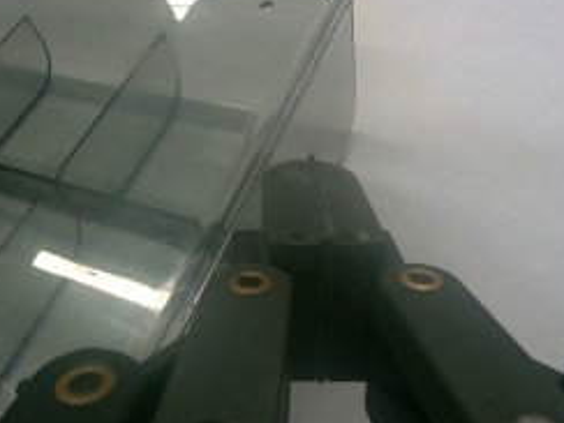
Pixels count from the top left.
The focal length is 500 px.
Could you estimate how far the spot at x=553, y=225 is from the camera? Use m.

0.127 m

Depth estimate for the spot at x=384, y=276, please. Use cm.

7.4 cm

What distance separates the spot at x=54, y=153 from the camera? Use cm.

15.2 cm

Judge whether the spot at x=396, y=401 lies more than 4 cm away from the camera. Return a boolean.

True

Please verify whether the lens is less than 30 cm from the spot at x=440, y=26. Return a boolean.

True

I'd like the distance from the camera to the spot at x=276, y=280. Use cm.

7.3 cm

